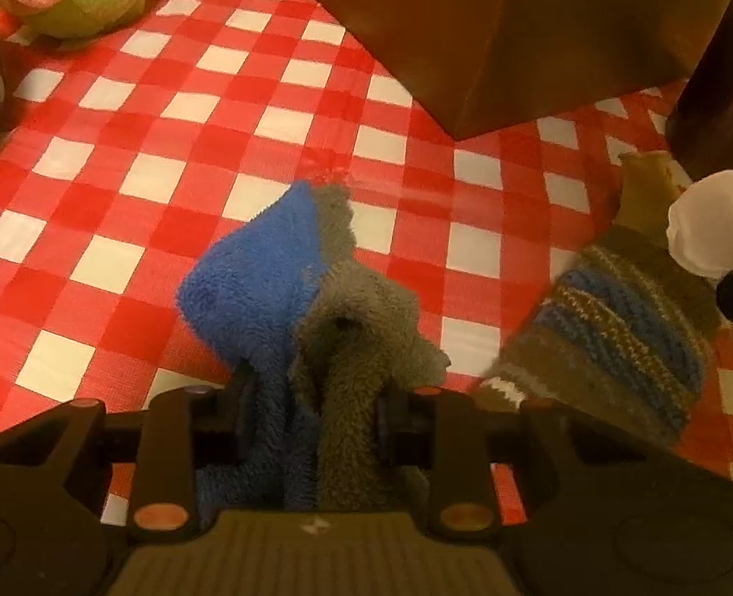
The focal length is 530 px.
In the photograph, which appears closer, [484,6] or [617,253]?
[484,6]

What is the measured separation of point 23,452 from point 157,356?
0.130 metres

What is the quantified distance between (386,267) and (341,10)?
213 mm

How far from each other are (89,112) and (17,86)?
6.7 centimetres

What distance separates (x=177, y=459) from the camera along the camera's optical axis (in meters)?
0.074

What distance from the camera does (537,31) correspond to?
0.239m

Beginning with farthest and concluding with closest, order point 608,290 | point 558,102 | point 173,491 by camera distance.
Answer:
point 558,102 → point 608,290 → point 173,491

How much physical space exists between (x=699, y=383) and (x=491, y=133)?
18.6 cm

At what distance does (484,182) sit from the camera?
0.277 m

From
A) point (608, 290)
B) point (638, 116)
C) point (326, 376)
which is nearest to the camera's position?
point (326, 376)

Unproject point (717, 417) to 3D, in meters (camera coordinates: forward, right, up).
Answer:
(0.224, 0.183, -0.066)

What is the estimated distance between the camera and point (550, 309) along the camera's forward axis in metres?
0.225

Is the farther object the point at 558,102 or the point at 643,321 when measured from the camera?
the point at 558,102

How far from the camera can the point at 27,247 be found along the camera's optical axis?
210 millimetres

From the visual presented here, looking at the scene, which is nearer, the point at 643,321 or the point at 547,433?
the point at 547,433

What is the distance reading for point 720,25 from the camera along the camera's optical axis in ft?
0.865

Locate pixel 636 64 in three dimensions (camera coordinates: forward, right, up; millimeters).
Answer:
(324, 204, 165)

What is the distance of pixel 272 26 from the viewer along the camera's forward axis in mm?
328

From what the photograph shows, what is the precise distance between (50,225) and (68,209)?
0.042 feet

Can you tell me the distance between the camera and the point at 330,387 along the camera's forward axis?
130mm

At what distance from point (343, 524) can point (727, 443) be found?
24.9 centimetres

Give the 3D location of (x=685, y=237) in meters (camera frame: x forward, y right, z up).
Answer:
(0.167, 0.119, 0.019)

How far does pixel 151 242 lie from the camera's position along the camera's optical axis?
0.737 ft
